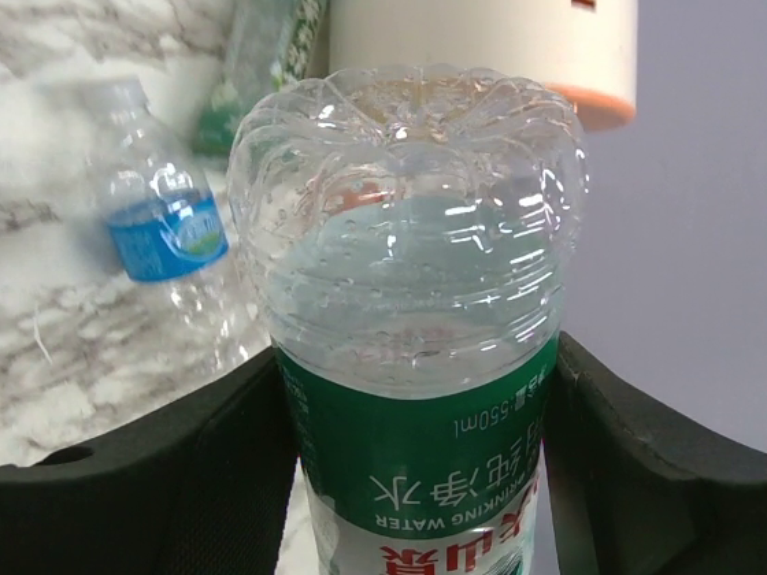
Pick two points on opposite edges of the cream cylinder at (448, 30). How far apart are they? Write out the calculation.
True size ≈ 22.1 cm
Opposite edges: (330, 30), (636, 30)
Size in pixels = 636 − 330 = 306 px
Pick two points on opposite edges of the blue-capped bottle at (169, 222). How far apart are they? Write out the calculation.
True size ≈ 6.4 cm
Opposite edges: (115, 246), (216, 202)
Size in pixels = √((216 − 115)² + (246 − 202)²) = 110 px
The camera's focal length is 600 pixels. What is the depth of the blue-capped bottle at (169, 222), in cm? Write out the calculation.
Depth = focal length × true size / size in pixels = 600 × 6.4 / 110 = 34.9 cm
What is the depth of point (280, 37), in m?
0.404
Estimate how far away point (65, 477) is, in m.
0.061
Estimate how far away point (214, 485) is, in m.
0.083
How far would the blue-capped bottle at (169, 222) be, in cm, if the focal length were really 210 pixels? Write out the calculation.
Depth = focal length × true size / size in pixels = 210 × 6.4 / 110 = 12.2 cm
